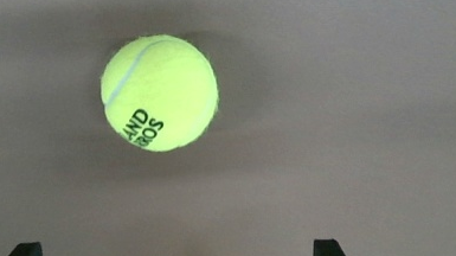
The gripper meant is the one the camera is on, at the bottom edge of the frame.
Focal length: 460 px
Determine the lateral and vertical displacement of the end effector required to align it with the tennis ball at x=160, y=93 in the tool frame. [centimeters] Shift 1.5 cm to the left and 4.4 cm up.
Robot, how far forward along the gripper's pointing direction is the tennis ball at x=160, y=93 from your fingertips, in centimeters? 9.1 cm in the pointing direction.
